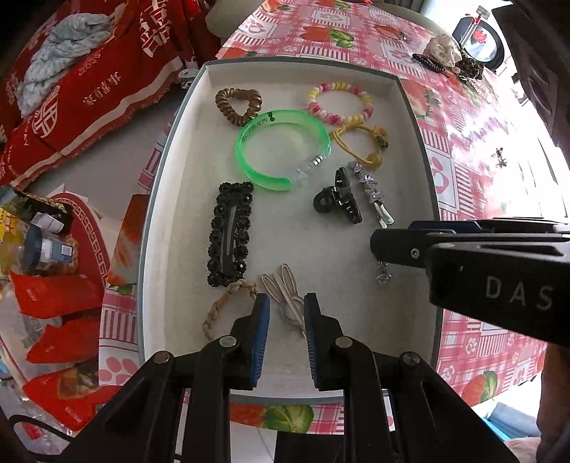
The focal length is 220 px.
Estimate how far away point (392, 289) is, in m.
0.153
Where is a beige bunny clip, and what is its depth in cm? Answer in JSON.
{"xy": [285, 288], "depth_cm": 15.1}
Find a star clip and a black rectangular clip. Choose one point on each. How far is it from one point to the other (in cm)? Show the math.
Star clip: pixel (372, 192), depth ~ 16.1 cm
Black rectangular clip: pixel (230, 233), depth ~ 15.3 cm
Difference in the image plane ~ 11.1 cm
Depth difference = 16.1 - 15.3 = 0.8 cm
Distance = sqrt(difference in the image plane**2 + depth difference**2) = sqrt(11.1**2 + 0.8**2) = 11.1 cm
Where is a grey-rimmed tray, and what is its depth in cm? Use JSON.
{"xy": [392, 142], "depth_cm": 17.6}
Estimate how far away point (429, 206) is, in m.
0.143
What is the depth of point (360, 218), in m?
0.155
